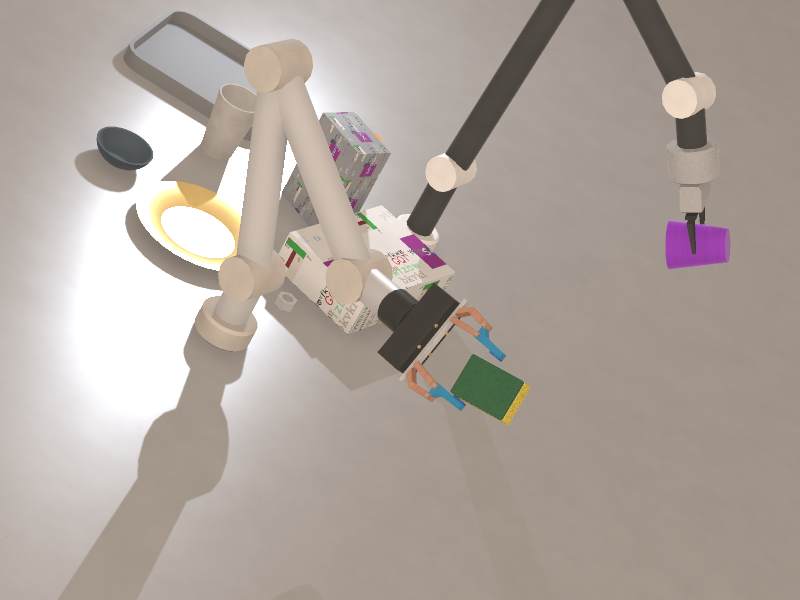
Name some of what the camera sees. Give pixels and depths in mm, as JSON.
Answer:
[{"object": "plate", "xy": [190, 221], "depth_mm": 3711}, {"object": "cup", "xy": [706, 245], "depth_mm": 3632}]

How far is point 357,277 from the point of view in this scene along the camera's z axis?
134.18 inches

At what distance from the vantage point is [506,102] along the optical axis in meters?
3.764

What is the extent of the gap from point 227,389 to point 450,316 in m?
0.319

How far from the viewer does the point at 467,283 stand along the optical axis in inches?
154.19

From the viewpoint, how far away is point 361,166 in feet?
12.406

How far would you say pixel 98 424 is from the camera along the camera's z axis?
327.2 cm

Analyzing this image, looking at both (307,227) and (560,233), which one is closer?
(307,227)

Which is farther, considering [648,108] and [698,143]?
[648,108]

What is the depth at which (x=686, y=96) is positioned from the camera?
3541 millimetres

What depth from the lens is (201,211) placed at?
3.743m

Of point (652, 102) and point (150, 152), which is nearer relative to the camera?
point (150, 152)

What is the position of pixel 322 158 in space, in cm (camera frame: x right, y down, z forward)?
(-9.9, -18.1, 339.2)

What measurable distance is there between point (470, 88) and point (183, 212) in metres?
0.835

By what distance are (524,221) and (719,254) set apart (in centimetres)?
56.2

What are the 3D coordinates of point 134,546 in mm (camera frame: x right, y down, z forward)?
(-313, 291, 3123)

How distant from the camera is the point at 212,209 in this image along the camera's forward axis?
12.310 feet

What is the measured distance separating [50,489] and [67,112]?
32.60 inches
